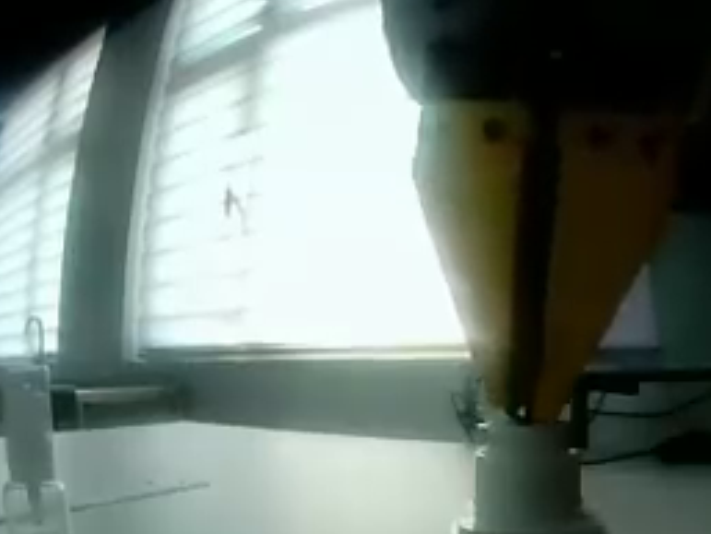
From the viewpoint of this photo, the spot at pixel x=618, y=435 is 1.041 meters away.
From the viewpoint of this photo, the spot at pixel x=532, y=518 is 0.086 meters away.
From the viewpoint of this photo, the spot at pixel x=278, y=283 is 1.763 meters away.
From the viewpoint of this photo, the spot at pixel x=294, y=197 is 1.786 meters away.
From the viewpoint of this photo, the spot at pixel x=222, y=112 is 2.085 meters away.
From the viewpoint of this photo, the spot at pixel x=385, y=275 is 1.555 meters away.
